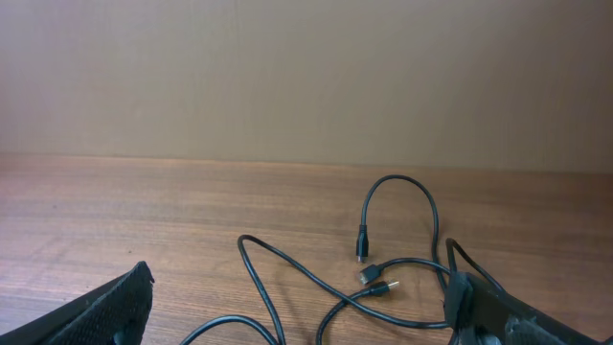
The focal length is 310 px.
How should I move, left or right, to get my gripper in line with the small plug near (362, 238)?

Going by the photo, right.

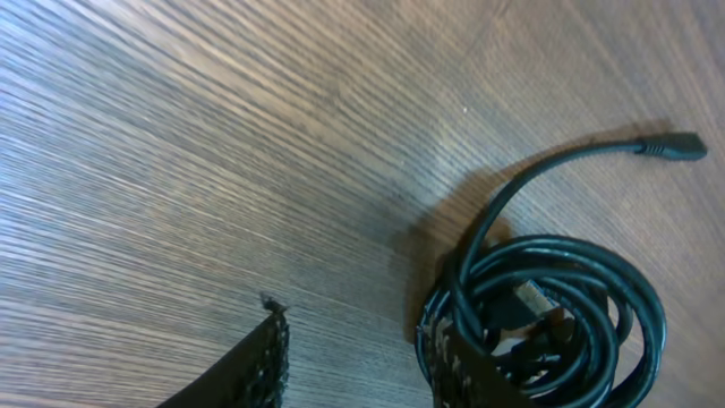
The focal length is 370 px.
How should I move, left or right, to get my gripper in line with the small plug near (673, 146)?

Going by the photo, right.

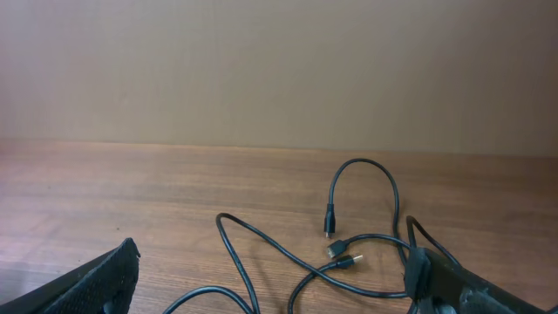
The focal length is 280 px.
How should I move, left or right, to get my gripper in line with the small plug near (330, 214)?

Going by the photo, right.

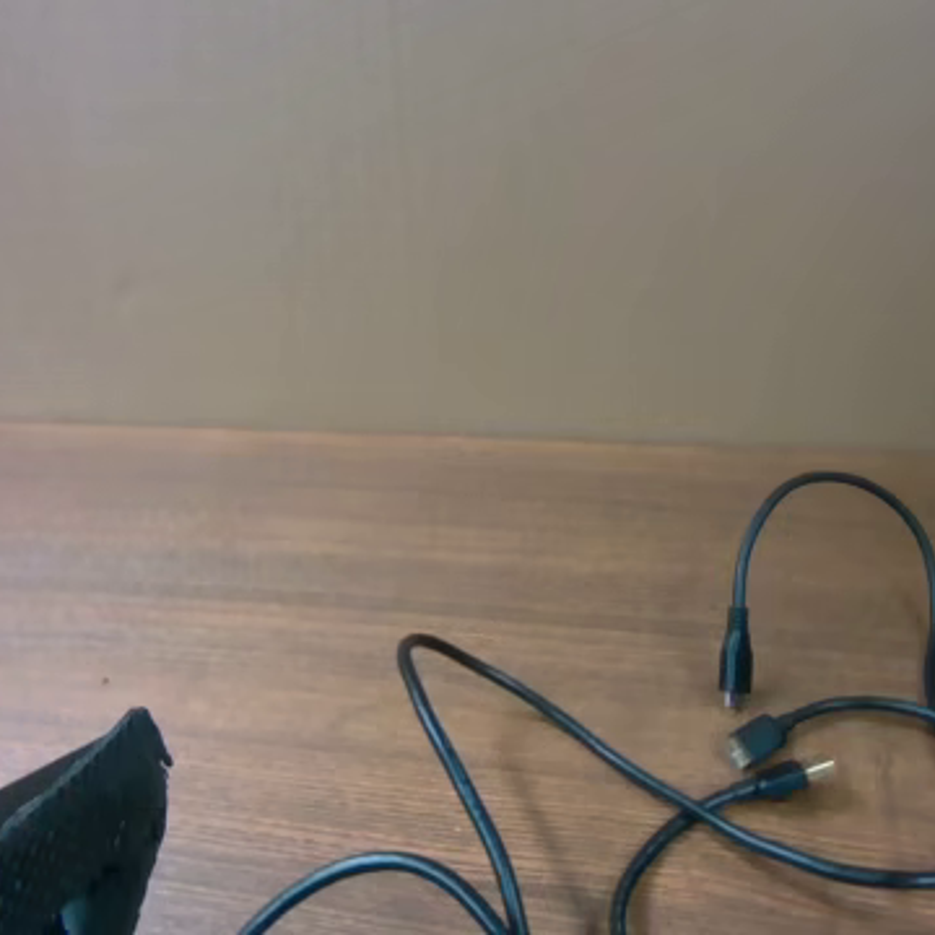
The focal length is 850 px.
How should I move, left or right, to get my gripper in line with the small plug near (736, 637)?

Going by the photo, right.

